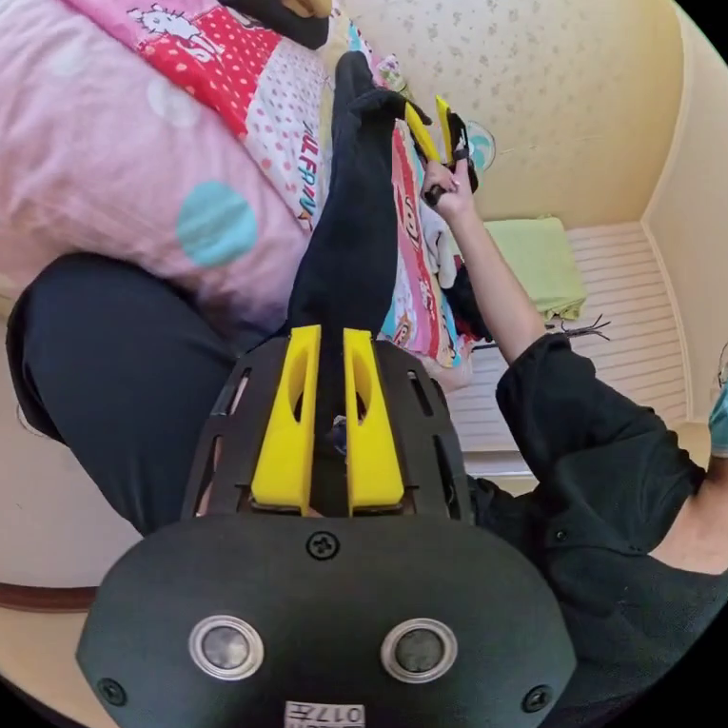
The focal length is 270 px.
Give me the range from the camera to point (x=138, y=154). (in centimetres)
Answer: 9.0 cm or so.
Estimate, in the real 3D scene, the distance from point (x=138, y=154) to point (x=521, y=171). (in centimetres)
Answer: roughly 267.8 cm
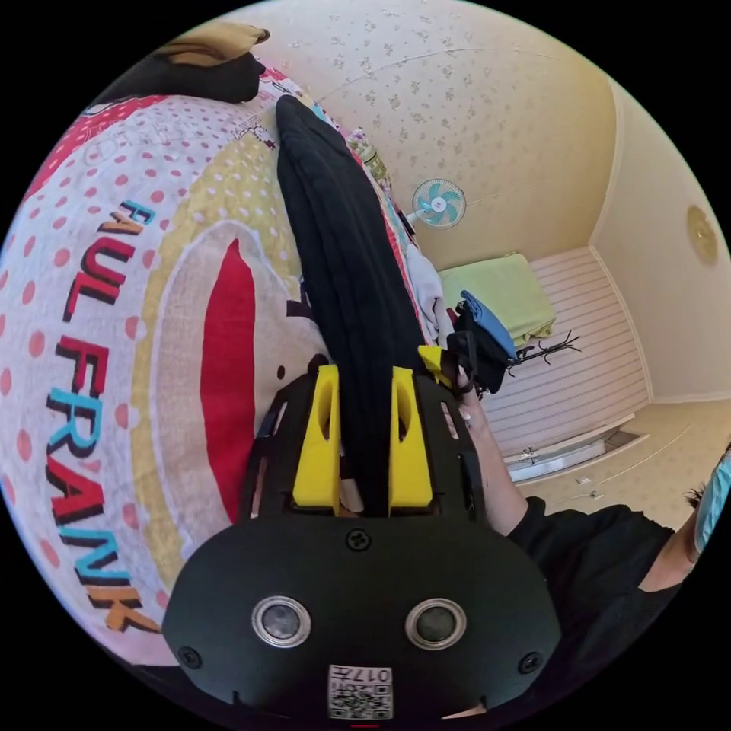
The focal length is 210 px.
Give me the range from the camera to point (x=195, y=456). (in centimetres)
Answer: 6.0 cm or so.
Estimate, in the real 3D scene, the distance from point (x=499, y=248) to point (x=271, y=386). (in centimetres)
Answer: roughly 284.4 cm
